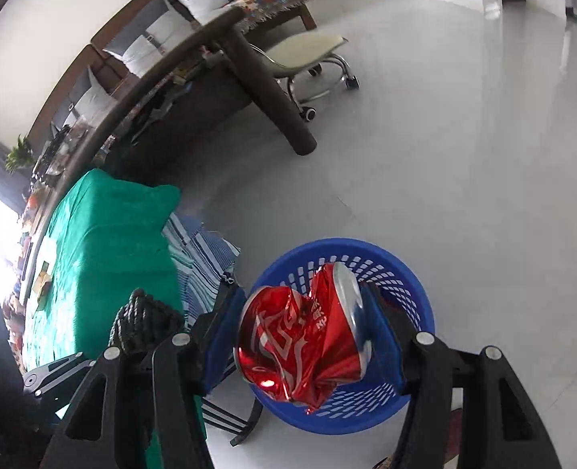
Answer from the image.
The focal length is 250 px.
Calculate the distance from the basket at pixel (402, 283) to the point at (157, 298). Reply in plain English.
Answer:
The Euclidean distance from the basket at pixel (402, 283) to the point at (157, 298) measures 289 mm.
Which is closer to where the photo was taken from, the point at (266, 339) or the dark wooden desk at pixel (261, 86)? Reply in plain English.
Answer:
Between the point at (266, 339) and the dark wooden desk at pixel (261, 86), the one more in the foreground is the point at (266, 339).
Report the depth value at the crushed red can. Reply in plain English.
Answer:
The camera sees the crushed red can at a depth of 100 mm.
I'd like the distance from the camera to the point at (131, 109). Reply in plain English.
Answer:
The camera sees the point at (131, 109) at a depth of 419 mm.
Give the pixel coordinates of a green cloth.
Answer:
(109, 247)
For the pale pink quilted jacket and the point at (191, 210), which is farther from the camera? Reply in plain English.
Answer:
I can't tell, because I don't see any pale pink quilted jacket.
